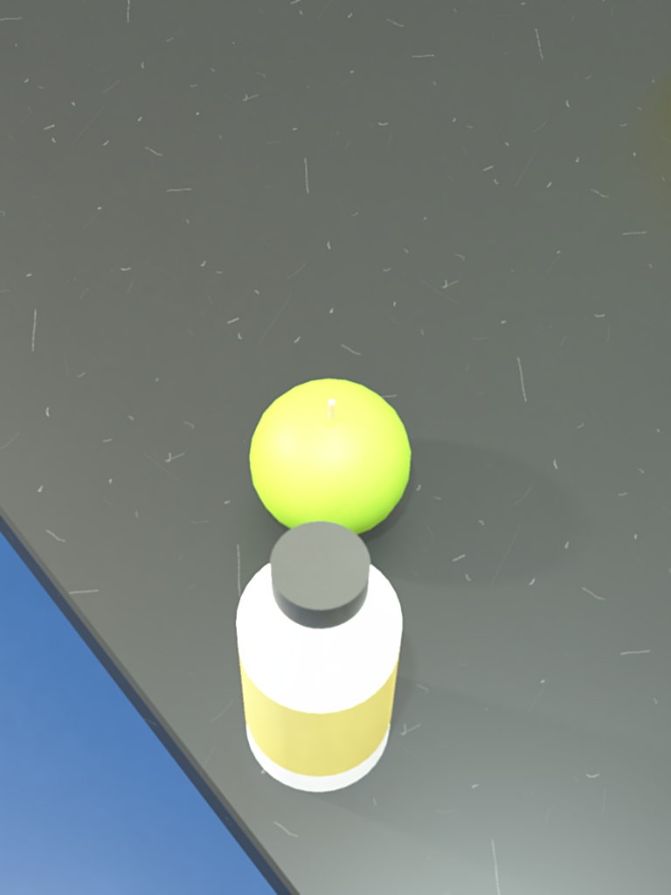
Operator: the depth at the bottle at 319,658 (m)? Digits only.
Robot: 0.430
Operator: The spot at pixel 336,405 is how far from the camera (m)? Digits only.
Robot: 0.531
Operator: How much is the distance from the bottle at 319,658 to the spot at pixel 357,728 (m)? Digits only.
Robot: 0.048
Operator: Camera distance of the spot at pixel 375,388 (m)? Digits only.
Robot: 0.605
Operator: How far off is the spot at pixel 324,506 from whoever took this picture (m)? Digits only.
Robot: 0.526
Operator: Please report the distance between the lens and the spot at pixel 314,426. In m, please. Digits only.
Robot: 0.526
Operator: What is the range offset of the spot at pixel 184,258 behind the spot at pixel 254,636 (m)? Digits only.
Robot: 0.204
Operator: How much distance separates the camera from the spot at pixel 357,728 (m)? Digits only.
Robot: 0.467
